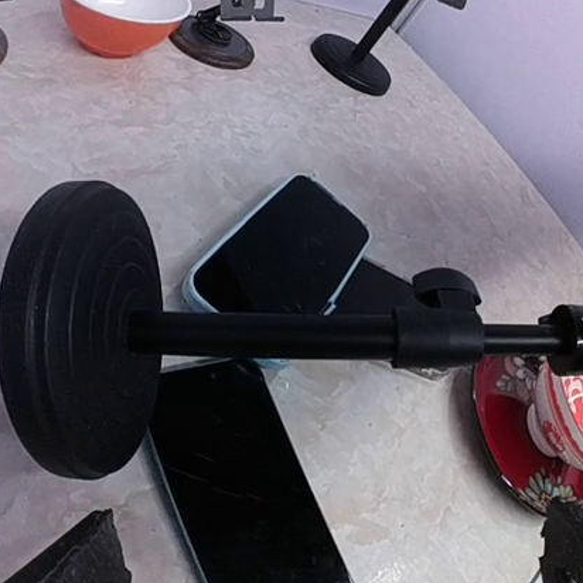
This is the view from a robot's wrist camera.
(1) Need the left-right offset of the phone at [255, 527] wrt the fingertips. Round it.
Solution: Left 0.03 m.
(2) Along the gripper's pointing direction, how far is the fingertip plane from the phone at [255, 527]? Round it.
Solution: 0.08 m.
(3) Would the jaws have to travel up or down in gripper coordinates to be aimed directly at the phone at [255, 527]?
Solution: Down.
